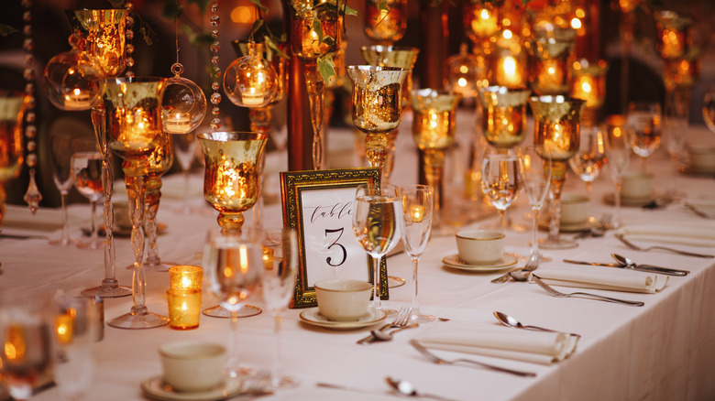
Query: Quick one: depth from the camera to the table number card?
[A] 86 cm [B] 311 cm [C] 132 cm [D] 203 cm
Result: [D] 203 cm
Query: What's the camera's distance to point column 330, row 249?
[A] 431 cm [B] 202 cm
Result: [B] 202 cm
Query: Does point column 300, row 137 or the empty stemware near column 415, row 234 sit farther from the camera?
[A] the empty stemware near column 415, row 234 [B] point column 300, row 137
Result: [B] point column 300, row 137
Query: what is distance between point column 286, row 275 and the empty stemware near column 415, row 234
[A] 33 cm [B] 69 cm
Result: [A] 33 cm
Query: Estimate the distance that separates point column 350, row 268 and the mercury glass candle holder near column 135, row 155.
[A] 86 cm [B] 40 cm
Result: [B] 40 cm
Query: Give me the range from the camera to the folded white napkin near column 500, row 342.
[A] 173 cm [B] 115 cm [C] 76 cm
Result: [A] 173 cm
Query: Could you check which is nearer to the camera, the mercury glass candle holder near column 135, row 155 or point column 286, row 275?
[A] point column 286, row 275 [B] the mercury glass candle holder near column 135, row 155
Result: [A] point column 286, row 275
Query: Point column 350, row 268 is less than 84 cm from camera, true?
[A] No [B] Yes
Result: [A] No
